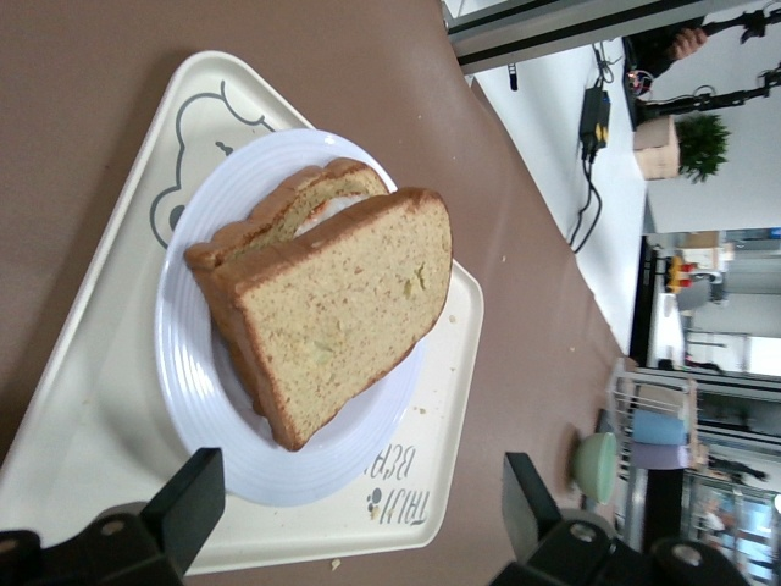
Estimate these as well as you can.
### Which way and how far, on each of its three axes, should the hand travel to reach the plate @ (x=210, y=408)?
My fingers reach the plate @ (x=210, y=408) once I move 0.079 metres left, 0.003 metres up and 0.064 metres forward.

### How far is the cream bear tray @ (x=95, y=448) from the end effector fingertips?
Right now, the cream bear tray @ (x=95, y=448) is 0.135 metres from the gripper tips.

